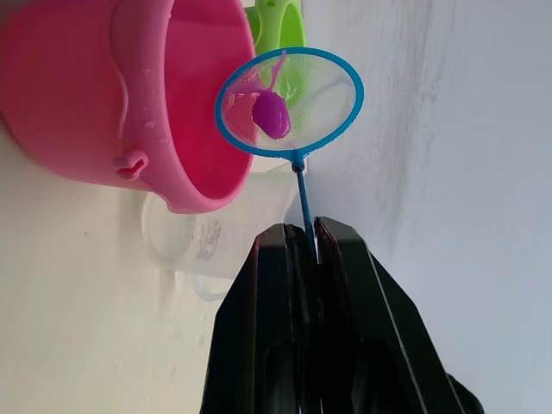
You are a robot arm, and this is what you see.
the spot at (26, 144) depth value (mm): 149
the spot at (153, 334) behind the pink fish at (271, 115) (depth) (mm): 115
depth to the spot at (258, 106) (mm): 158
